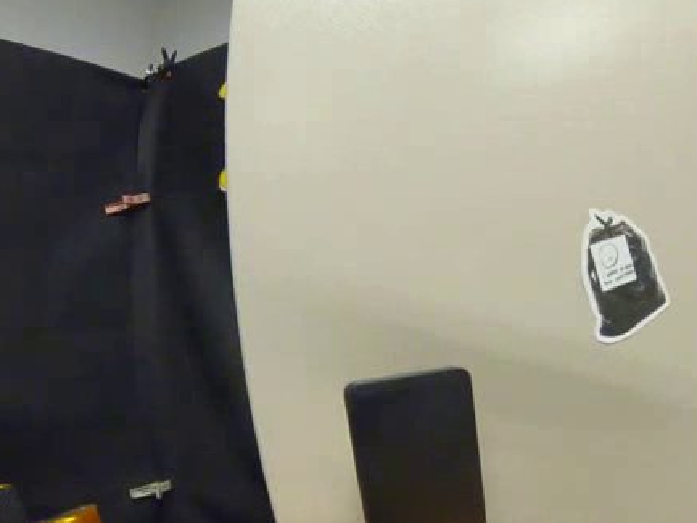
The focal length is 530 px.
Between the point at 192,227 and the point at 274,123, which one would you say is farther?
the point at 192,227

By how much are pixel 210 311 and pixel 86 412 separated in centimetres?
36.4

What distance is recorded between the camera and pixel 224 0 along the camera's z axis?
105.4cm

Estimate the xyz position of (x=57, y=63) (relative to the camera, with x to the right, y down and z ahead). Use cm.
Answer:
(-72.4, -56.1, 103.9)

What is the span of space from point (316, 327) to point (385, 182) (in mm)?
45

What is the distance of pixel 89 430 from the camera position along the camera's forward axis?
907 mm

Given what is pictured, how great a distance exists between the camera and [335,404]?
0.123 m

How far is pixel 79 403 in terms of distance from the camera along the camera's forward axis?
91.7cm

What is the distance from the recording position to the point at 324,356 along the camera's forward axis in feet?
0.412

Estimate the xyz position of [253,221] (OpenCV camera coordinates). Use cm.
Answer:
(-2.4, -1.2, 13.1)

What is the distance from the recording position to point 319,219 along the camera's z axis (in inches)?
5.14

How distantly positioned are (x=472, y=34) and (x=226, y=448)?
900mm

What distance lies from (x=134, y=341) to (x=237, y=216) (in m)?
0.902

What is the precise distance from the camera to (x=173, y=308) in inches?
36.50

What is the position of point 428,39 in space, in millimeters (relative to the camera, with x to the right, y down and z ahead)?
(21, -75, 139)

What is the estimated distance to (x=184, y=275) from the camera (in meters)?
0.935

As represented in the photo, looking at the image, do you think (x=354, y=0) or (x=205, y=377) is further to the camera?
(x=205, y=377)

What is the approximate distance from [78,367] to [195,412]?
0.918ft

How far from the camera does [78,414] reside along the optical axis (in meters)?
0.914

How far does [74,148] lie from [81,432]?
0.669 meters

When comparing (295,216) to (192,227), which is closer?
(295,216)
